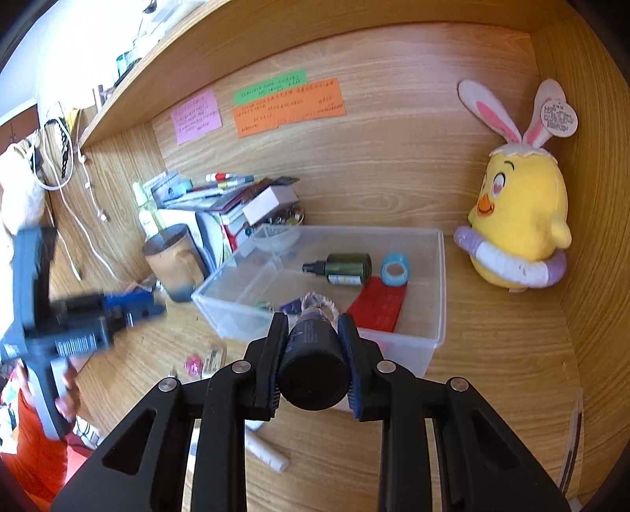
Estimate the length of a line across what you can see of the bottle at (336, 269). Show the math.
Physical size ≈ 4.0 cm
Edge pixels: (336, 253), (336, 284)
Size in pixels = 284 - 253 = 31 px
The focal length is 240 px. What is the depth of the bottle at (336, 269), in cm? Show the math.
Depth = focal length × physical size / size in pixels = 240 × 4.0 / 31 = 31.0 cm
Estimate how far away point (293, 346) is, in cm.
8.8
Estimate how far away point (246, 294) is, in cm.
34.0
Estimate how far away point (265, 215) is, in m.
0.40
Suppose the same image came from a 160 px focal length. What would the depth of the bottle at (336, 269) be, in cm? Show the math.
Depth = focal length × physical size / size in pixels = 160 × 4.0 / 31 = 20.6 cm
